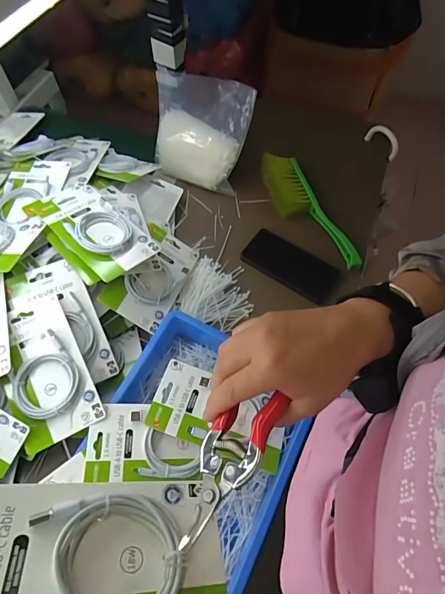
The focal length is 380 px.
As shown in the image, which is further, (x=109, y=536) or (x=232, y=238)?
(x=232, y=238)

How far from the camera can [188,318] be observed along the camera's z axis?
556mm

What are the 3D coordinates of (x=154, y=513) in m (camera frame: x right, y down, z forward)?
(-0.047, 0.151, 0.267)

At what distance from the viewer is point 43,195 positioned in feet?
1.95

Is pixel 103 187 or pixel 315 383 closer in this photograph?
pixel 315 383

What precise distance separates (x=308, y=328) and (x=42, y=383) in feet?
1.21

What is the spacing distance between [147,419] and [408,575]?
0.35 m

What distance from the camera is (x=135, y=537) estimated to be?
0.857 ft

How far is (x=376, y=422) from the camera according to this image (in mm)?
306

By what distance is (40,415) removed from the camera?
18.31 inches

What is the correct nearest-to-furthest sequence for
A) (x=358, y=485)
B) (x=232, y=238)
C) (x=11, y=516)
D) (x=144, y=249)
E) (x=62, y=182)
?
(x=11, y=516)
(x=358, y=485)
(x=144, y=249)
(x=62, y=182)
(x=232, y=238)

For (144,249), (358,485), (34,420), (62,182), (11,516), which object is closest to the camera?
(11,516)

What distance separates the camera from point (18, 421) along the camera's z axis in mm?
446

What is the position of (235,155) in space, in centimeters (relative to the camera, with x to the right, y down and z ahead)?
(2.5, -27.2, 71.2)

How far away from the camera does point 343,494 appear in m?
0.29

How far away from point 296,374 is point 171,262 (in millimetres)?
403

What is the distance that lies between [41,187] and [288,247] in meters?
0.43

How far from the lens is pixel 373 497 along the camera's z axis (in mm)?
281

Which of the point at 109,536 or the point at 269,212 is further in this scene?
the point at 269,212

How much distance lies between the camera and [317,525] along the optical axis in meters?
0.34

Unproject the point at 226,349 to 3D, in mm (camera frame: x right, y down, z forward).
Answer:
(3, 42, 308)

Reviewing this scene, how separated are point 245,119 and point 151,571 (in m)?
0.68

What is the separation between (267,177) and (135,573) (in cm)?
66.2
